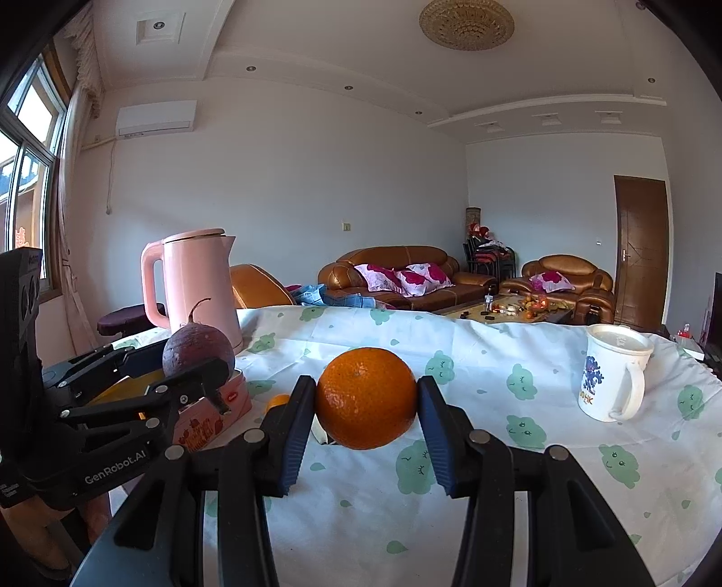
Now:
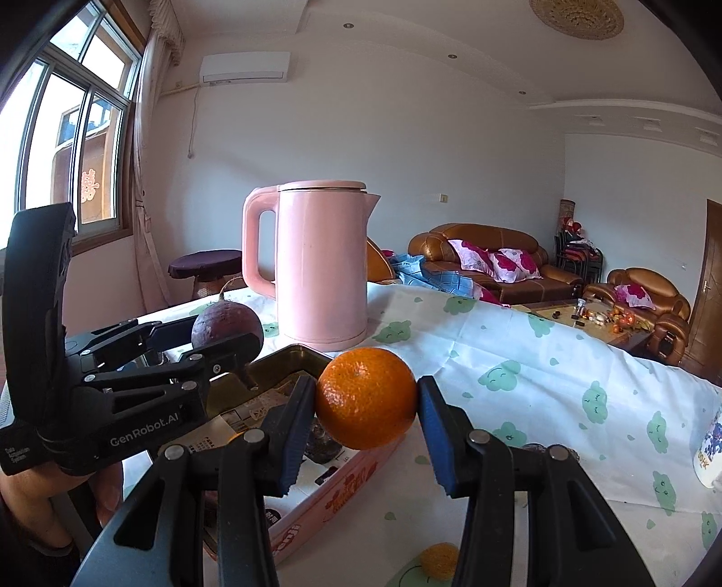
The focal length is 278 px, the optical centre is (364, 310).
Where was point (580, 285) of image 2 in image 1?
[495, 284]
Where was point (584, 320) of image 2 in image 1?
[494, 314]
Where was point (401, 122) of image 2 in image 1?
[300, 159]
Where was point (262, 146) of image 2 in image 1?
[172, 197]
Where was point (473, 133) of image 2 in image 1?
[371, 160]
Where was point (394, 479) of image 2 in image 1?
[236, 433]
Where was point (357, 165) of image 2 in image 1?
[261, 206]
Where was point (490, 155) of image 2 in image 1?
[389, 178]
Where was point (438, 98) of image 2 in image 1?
[336, 131]
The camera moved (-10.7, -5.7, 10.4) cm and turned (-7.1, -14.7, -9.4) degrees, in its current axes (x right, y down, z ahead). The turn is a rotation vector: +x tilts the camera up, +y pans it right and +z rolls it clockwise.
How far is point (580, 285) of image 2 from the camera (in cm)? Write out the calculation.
Same point in image 1: (495, 284)
Lens distortion: too large to triangulate
Depth ≈ 265.9 cm
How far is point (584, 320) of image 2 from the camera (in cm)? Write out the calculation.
Same point in image 1: (494, 314)
Lens distortion: too large to triangulate
Depth ≈ 138.3 cm
